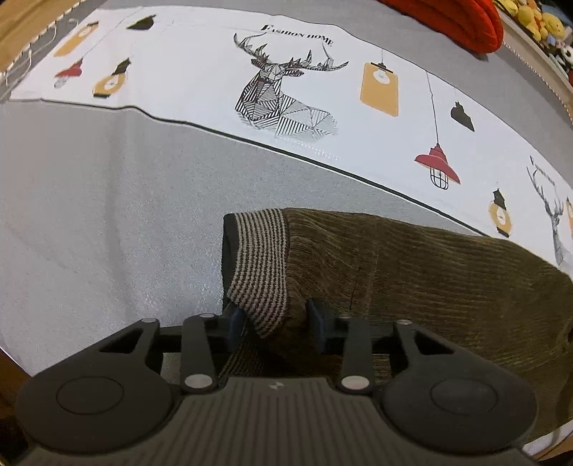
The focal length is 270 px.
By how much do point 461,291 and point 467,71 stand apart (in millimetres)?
584

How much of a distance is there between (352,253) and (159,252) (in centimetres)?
16.6

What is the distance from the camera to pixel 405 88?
1.126 feet

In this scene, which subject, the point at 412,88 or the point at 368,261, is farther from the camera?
the point at 412,88

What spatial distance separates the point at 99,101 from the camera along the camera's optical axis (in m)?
0.270

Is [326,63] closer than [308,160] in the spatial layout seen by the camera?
No

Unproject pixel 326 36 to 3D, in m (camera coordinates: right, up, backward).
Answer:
(0.085, 0.355, -0.361)

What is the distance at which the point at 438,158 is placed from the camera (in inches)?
12.08

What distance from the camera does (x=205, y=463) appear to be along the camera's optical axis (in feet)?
0.114

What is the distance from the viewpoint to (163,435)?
0.040 metres

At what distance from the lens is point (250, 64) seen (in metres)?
0.313

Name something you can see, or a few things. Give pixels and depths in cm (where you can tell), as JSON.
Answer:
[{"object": "striped knit cuff", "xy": [259, 265]}, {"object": "pants", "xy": [429, 265], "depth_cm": 18.5}]

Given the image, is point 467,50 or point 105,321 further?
point 467,50

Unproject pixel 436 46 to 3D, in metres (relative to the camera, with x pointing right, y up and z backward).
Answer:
(0.383, 0.466, -0.430)

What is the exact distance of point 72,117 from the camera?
0.260 metres

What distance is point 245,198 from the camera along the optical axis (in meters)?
0.253

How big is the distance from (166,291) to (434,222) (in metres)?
0.294

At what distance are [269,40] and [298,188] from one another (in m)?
0.275
